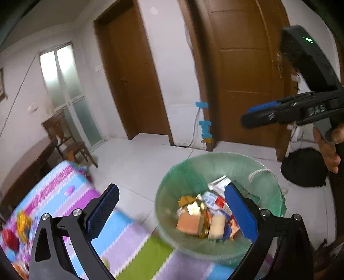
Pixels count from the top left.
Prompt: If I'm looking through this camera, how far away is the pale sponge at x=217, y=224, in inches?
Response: I'd estimate 8.2 in.

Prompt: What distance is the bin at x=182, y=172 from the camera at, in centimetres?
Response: 27.3 cm, roughly.

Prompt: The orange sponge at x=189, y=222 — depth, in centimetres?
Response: It's roughly 20.0 cm from the lens.

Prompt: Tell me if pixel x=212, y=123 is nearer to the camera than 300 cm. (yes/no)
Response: Yes

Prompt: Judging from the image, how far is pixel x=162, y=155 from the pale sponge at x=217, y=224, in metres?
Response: About 1.225 m.

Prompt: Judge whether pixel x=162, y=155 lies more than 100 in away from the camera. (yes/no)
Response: No

